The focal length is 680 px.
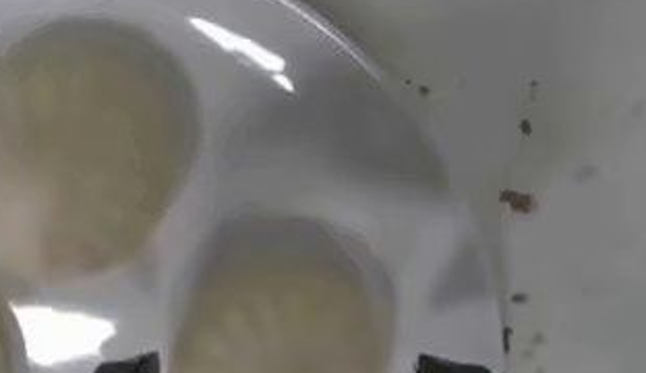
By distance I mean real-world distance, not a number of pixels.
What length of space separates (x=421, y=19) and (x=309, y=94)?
0.197 feet

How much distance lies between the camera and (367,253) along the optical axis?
9.94 inches

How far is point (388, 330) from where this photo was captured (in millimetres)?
257

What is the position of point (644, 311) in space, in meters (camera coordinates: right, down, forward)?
(0.128, 0.051, 0.283)

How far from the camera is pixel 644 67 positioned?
281 millimetres

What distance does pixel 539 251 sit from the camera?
275mm

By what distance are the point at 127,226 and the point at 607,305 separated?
0.19 meters

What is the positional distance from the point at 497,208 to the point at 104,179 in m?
0.15

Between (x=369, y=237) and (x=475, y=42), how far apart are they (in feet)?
0.28

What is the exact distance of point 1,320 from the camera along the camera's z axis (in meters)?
0.23

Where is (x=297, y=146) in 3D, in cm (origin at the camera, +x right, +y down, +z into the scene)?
(-1.0, -1.4, 24.4)

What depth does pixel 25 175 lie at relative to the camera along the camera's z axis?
0.721 ft

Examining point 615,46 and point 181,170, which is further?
point 615,46

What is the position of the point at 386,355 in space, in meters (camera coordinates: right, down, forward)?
(0.024, 0.065, 0.261)

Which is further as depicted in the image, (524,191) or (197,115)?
(524,191)

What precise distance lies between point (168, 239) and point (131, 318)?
0.03 m

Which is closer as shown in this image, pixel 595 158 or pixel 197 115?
pixel 197 115

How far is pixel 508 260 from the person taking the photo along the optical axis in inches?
10.75

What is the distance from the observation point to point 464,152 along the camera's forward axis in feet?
0.88

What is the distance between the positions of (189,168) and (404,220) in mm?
80

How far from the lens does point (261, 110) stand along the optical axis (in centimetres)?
23.9
